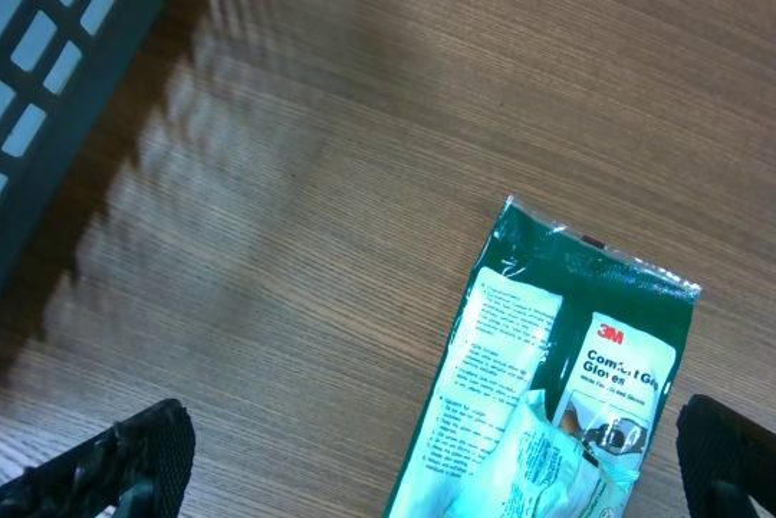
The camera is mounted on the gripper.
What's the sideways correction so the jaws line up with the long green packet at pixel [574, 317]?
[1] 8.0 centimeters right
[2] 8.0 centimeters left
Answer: 1
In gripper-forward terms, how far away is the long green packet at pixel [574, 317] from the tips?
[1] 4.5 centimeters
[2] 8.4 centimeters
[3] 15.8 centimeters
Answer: 3
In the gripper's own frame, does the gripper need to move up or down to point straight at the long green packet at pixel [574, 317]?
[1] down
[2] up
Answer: 1
